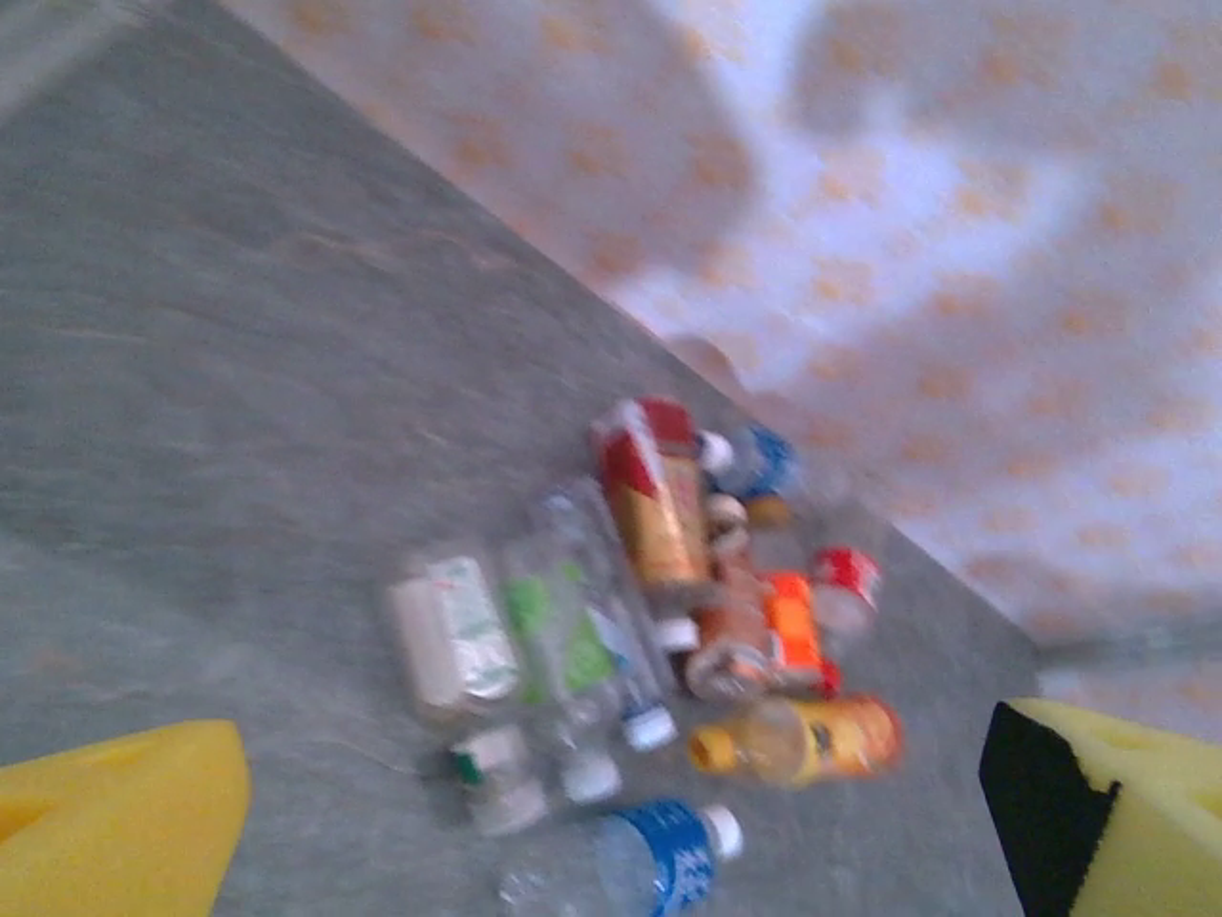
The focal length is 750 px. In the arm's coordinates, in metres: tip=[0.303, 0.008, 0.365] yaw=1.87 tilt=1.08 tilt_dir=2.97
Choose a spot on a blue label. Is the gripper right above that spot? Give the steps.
Blue label: at (673, 830)
Going straight down, the gripper lands at: (126, 800)
Gap right in the picture ≈ 0.283 m
Gap up in the picture ≈ -0.014 m
Picture right, in the arm's axes = (cos(yaw), sin(yaw)) = (cos(1.87), sin(1.87)) = (-0.295, 0.956)
Picture up, in the arm's axes = (-sin(yaw), cos(yaw)) = (-0.956, -0.295)
Move = gap right · picture right + gap up · picture up = 0.283 · (-0.295, 0.956) + (-0.014) · (-0.956, -0.295) = (-0.070, 0.275) m
Target = tip + move = (0.303, 0.008) + (-0.070, 0.275) = (0.233, 0.283) m
Length of the move = √((-0.070)² + 0.275²) = 0.284 m
Lined up (within 0.02 m)? 0.284 ≥ 0.02, so no
